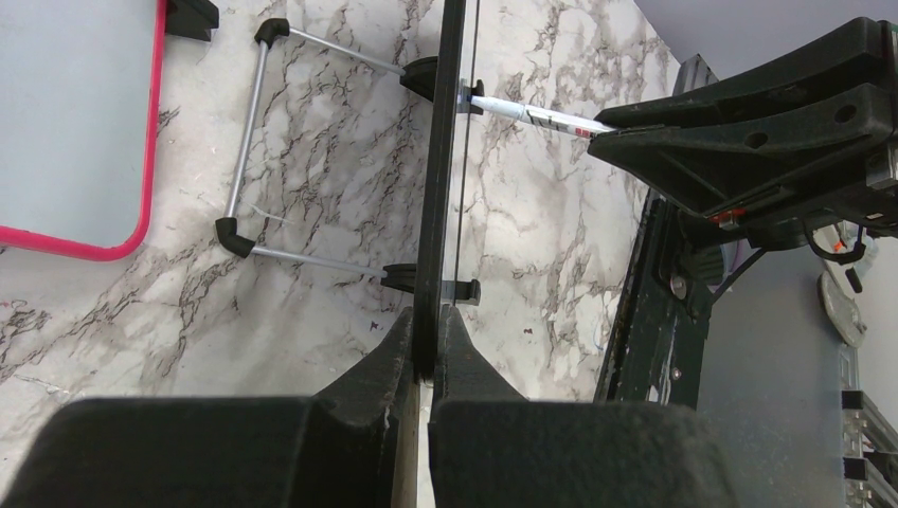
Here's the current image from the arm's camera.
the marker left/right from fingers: 0.06 metres to the right
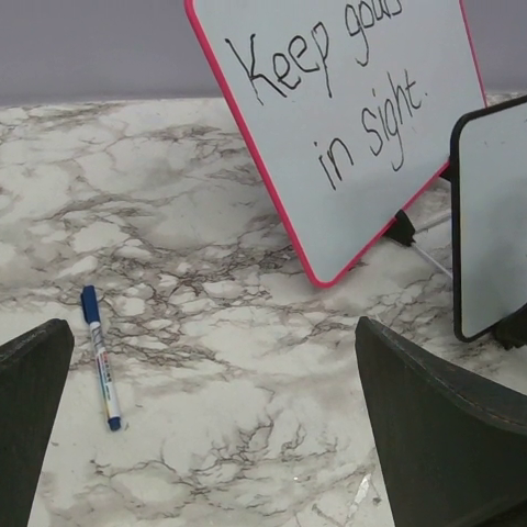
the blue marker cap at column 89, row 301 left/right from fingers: 0.13 metres to the left
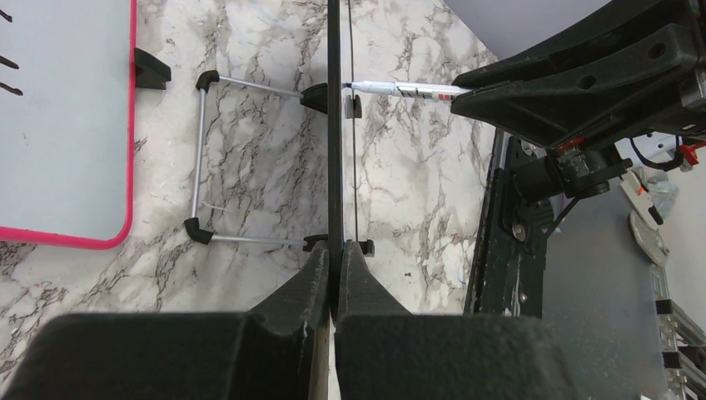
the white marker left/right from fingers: 0.04 metres to the right
